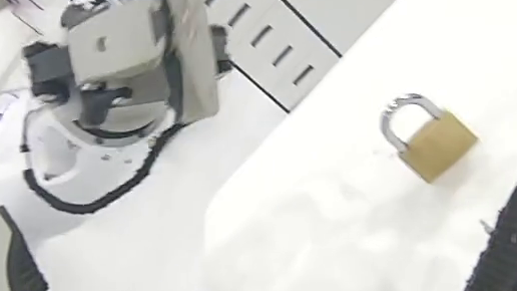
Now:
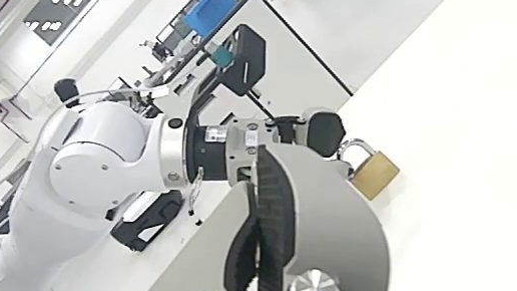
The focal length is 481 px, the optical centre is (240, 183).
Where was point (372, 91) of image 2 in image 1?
out of view
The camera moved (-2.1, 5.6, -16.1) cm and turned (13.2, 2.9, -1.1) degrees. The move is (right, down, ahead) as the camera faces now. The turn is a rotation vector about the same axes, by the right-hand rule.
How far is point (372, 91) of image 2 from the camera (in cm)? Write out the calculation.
In image 1: out of view, so can't triangulate
Depth ≈ 70.8 cm
